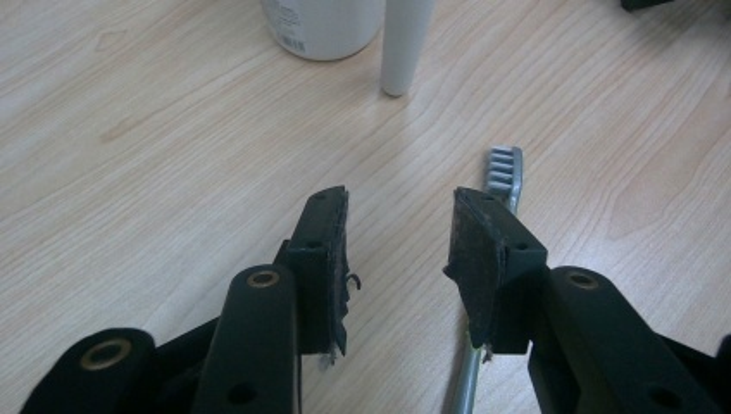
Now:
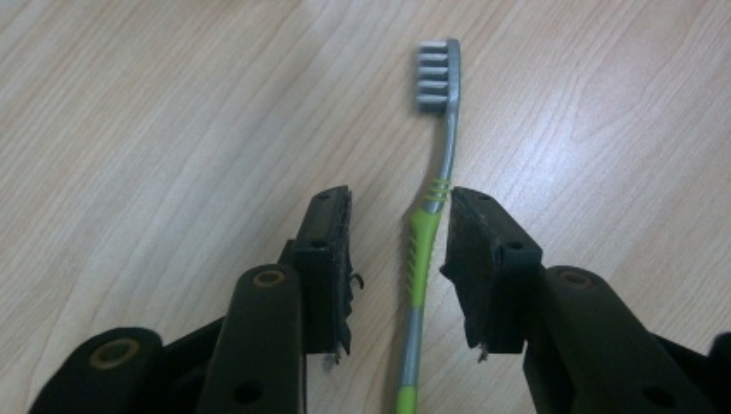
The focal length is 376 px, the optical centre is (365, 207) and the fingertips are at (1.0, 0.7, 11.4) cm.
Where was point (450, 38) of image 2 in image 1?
[515, 147]
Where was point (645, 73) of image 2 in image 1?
[664, 196]
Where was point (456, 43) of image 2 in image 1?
[519, 150]
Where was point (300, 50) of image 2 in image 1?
[400, 138]
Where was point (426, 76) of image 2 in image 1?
[496, 168]
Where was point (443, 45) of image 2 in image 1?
[509, 150]
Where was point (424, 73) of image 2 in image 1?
[495, 166]
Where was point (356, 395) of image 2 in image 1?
out of view
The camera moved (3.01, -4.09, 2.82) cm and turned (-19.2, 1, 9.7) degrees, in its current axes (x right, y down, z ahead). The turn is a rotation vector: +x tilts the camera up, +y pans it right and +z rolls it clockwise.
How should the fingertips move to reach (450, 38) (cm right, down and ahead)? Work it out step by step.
Match in image 1: (515, 147)
Lens distortion: small
Corrected for the turn = (515, 147) rotated by (19.2, -1, -9.7) degrees = (502, -22)
Parallax in y = -22 - 38 = -60 px
Pixels from centre = -22 - 207 = -229 px
Depth = (focal length · move down - pixels from centre · move ahead) / parallax = (376 · (-4.09) - (-229) · 2.82) / (-60) = (-1537.84 - (-645.78)) / (-60) = -892.06 / (-60) = 14.9 cm
Right of the camera = (x - centre x) · depth / focal length = (450 - 365) · 14.9 / 376 = 3.4 cm
Down from the camera = (y - centre y) · depth / focal length = (38 - 207) · 14.9 / 376 = -6.7 cm
Offset = (right, down, depth) - fingertips = (3.4, -6.7, 14.9) - (1.0, 0.7, 11.4) = (2.4, -7.4, 3.5) cm
Between the fingers? no
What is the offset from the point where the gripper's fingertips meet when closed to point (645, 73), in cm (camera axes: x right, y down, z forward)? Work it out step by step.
Match in image 1: (664, 196)
Lens distortion: small
Corrected for the turn = (664, 196) rotated by (19.2, -1, -9.7) degrees = (663, 9)
Parallax in y = 9 - 73 = -64 px
Pixels from centre = 9 - 207 = -198 px
Depth = (focal length · move down - pixels from centre · move ahead) / parallax = (376 · (-4.09) - (-198) · 2.82) / (-64) = (-1537.84 - (-558.36)) / (-64) = -979.48 / (-64) = 15.3 cm
Right of the camera = (x - centre x) · depth / focal length = (645 - 365) · 15.3 / 376 = 11.4 cm
Down from the camera = (y - centre y) · depth / focal length = (73 - 207) · 15.3 / 376 = -5.5 cm
Offset = (right, down, depth) - fingertips = (11.4, -5.5, 15.3) - (1.0, 0.7, 11.4) = (10.4, -6.2, 3.9) cm
Between the fingers? no
